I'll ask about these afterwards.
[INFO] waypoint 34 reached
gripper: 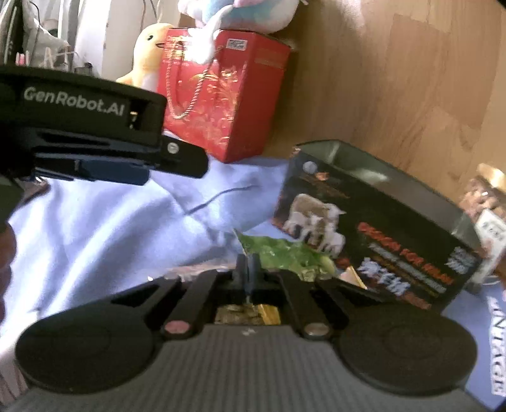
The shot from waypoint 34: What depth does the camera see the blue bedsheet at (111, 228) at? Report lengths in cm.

18.1 centimetres.

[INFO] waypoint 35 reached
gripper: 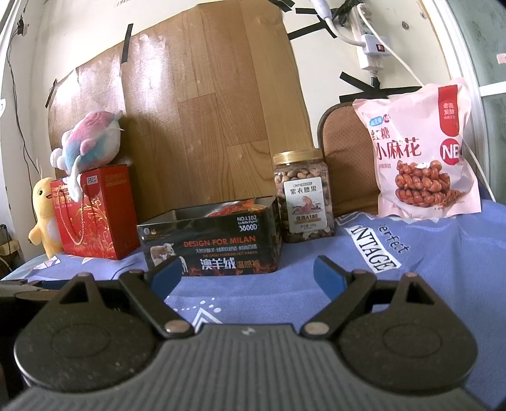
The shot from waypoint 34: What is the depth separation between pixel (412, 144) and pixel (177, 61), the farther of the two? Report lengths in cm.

The gap is 5.3 centimetres.

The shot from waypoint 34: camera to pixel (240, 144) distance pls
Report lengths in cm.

Its depth is about 35.3 centimetres.

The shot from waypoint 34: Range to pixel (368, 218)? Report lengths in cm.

It's about 17.2 centimetres away.

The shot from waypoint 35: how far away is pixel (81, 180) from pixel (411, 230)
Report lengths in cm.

About 61.8 centimetres, straight-line.

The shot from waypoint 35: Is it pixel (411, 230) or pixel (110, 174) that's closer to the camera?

Pixel (411, 230) is closer.

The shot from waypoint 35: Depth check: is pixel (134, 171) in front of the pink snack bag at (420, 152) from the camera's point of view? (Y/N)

N

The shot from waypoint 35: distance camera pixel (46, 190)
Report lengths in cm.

About 44.5 centimetres from the camera.

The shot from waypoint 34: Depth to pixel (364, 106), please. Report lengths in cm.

About 31.1 centimetres from the camera.

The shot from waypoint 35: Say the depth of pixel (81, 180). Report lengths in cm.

Around 41.2 centimetres.

